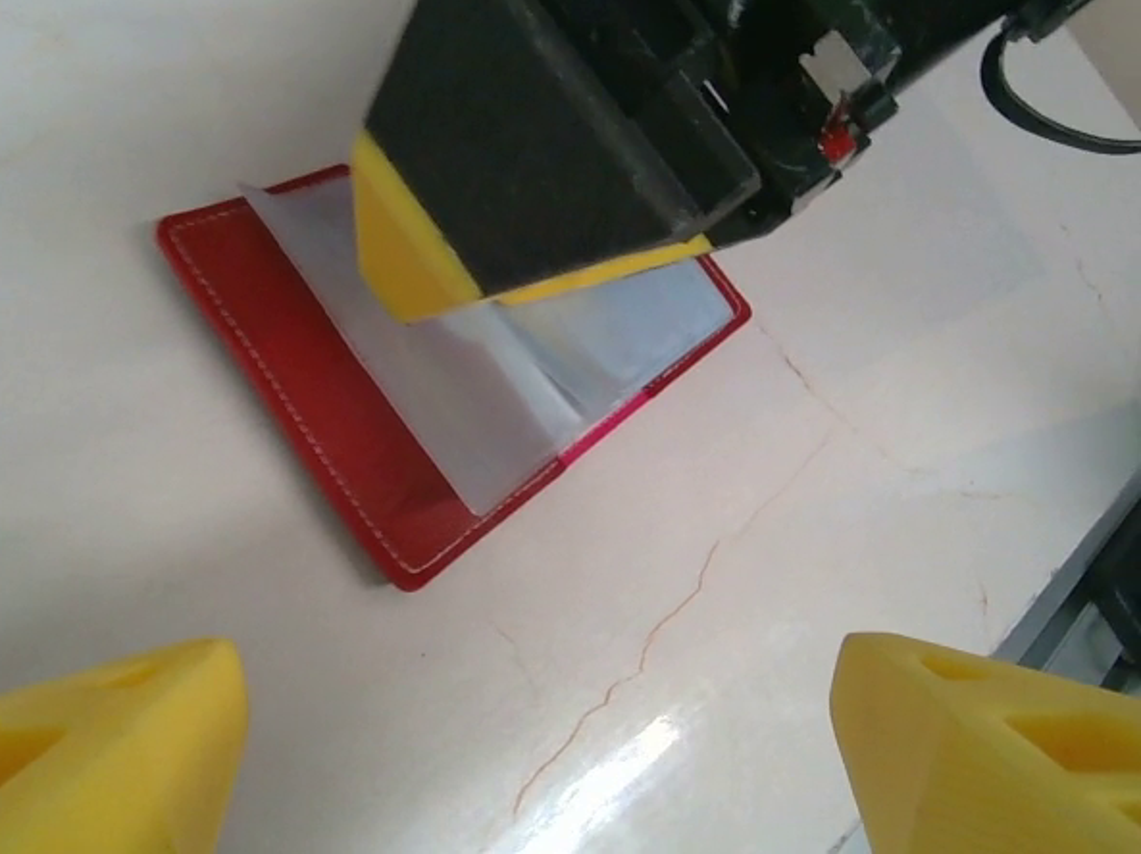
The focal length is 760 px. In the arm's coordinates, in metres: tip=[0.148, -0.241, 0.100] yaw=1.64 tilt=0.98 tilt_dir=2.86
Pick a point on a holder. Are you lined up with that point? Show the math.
Holder: at (285, 345)
Going straight down, the gripper lands at: (354, 707)
Gap right in the image ≈ -0.027 m
Gap up in the image ≈ 0.081 m
Image right, in the arm's axes = (cos(yaw), sin(yaw)) = (cos(1.64), sin(1.64)) = (-0.069, 0.998)
Image up, in the arm's axes = (-sin(yaw), cos(yaw)) = (-0.998, -0.069)
Move = gap right · image right + gap up · image up = -0.027 · (-0.069, 0.998) + 0.081 · (-0.998, -0.069) = (-0.079, -0.033) m
Goal = tip + move = (0.148, -0.241) + (-0.079, -0.033) = (0.069, -0.274) m
Length of the move = √((-0.079)² + (-0.033)²) = 0.086 m
Lined up (within 0.02 m)? 0.086 ≥ 0.02, so no
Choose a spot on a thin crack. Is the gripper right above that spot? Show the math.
Thin crack: at (680, 604)
Going straight down, the gripper lands at: (354, 707)
Gap right in the image ≈ 0.089 m
Gap up in the image ≈ 0.029 m
Image right, in the arm's axes = (cos(yaw), sin(yaw)) = (cos(1.64), sin(1.64)) = (-0.069, 0.998)
Image up, in the arm's axes = (-sin(yaw), cos(yaw)) = (-0.998, -0.069)
Move = gap right · image right + gap up · image up = 0.089 · (-0.069, 0.998) + 0.029 · (-0.998, -0.069) = (-0.035, 0.087) m
Goal = tip + move = (0.148, -0.241) + (-0.035, 0.087) = (0.113, -0.154) m
Length of the move = √((-0.035)² + 0.087²) = 0.094 m
Lined up (within 0.02 m)? 0.094 ≥ 0.02, so no
